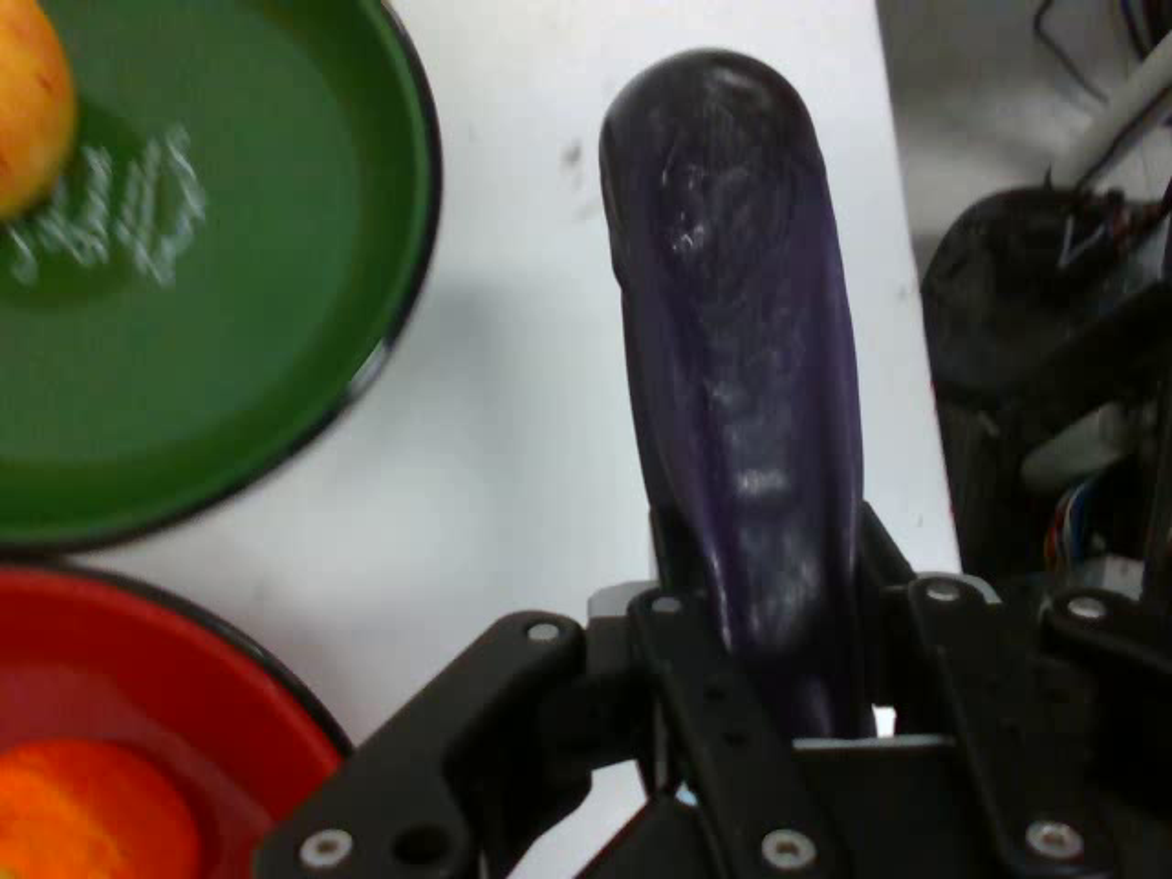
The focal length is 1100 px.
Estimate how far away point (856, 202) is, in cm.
36.8
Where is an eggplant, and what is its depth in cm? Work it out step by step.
Location: (742, 367)
Edges: (632, 413), (857, 382)
Span in the image = √((857 - 632)² + (413 - 382)²) = 227 px
Real span ≈ 3.7 cm
Depth = focal length · real span / span in the image = 1100 · 3.7 / 227 = 17.9 cm
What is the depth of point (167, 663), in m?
0.288
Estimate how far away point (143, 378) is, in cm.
34.0
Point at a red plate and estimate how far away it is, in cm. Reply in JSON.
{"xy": [129, 661], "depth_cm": 29.2}
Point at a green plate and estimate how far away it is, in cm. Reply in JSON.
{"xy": [240, 295], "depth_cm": 34.6}
